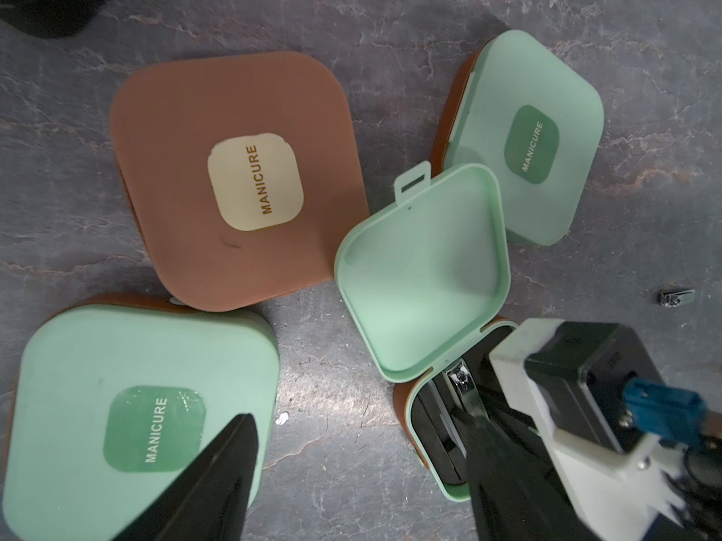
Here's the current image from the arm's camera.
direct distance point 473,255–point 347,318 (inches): 3.5
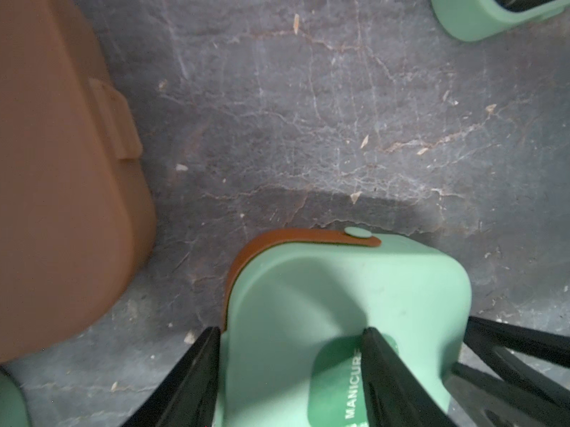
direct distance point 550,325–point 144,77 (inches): 11.0
